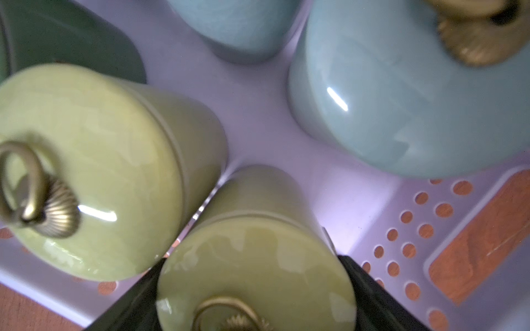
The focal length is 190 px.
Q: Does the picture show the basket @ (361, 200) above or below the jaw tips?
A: Above.
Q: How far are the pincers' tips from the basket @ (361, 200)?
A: 9.8 cm.
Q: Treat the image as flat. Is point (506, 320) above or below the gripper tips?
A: Below.
